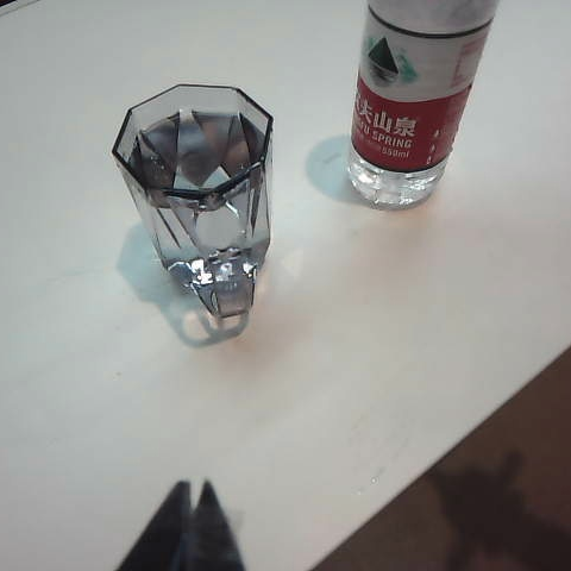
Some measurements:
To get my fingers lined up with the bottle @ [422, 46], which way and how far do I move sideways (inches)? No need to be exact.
4 inches to the right
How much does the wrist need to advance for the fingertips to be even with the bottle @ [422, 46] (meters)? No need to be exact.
Roughly 0.23 meters
